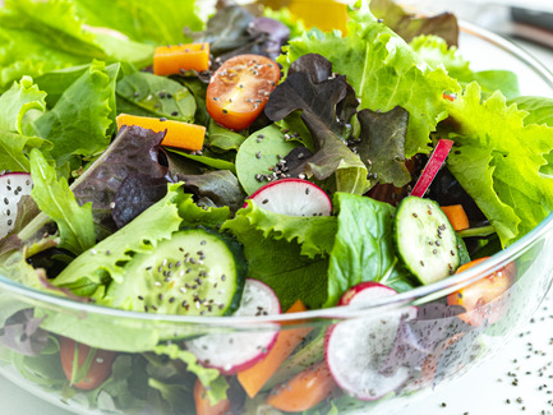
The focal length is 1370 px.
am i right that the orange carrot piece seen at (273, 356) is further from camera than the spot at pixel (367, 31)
nope
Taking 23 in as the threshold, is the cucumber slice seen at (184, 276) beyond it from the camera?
nope
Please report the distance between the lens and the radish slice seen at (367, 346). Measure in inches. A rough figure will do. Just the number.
16
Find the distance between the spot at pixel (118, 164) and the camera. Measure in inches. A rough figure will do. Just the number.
19
